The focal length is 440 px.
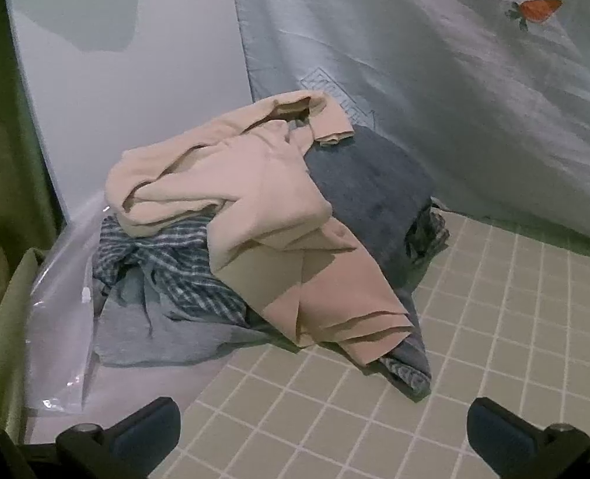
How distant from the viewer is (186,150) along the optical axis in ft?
1.85

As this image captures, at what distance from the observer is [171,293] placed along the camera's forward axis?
0.47m

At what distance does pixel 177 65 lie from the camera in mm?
788

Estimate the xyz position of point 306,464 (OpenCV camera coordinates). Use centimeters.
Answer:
(0.8, 18.0, 31.9)

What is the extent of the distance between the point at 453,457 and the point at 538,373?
13.5cm

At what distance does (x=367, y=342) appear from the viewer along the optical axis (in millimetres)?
405

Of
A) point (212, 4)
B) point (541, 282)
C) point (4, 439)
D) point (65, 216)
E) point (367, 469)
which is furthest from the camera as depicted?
point (212, 4)

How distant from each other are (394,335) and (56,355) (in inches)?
15.13

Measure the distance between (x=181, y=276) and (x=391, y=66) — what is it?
44.6 cm

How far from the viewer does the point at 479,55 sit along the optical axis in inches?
20.30

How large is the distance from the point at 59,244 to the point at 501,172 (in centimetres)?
64.5

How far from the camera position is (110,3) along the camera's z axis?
65.0 centimetres

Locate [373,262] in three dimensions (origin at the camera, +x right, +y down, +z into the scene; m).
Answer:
(0.079, 0.023, 0.440)

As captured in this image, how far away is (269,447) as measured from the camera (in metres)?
0.34

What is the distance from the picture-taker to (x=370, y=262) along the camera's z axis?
1.431 feet

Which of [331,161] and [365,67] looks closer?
[331,161]

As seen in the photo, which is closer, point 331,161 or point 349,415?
point 349,415

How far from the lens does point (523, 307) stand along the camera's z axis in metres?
0.45

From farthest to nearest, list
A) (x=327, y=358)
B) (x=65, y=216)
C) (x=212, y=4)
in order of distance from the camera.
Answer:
(x=212, y=4) → (x=65, y=216) → (x=327, y=358)

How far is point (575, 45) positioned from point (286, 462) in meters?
0.55

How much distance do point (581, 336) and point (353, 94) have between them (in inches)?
20.51

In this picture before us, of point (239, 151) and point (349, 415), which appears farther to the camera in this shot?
point (239, 151)

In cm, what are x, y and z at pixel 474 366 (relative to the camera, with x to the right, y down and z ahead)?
(17.5, 12.1, 38.6)
